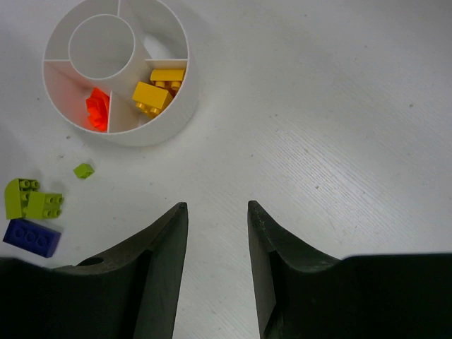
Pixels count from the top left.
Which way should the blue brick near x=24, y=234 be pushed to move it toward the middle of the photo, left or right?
right
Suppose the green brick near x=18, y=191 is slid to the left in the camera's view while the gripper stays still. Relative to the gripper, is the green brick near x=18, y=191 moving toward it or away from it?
away from it
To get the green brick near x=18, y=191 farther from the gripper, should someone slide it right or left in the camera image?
left
